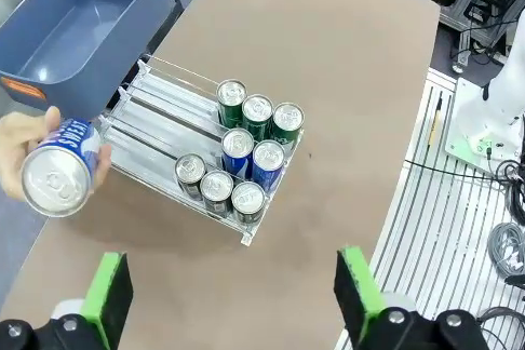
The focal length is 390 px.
**Question:** Width across the blue beverage can @ <238, 140>, please.
1) 0.9 inches 2) 1.7 inches
**Answer:** 2) 1.7 inches

